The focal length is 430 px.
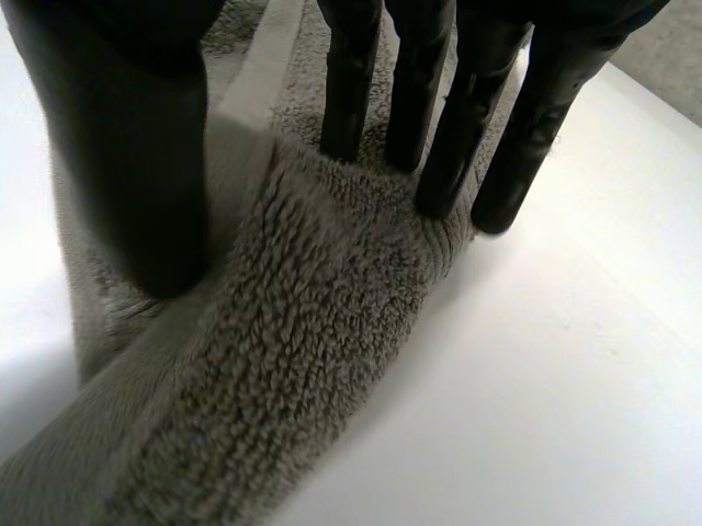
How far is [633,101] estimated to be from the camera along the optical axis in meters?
0.536

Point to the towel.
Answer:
(308, 330)

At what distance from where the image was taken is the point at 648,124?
492 millimetres

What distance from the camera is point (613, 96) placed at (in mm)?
522

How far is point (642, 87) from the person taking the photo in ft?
1.971
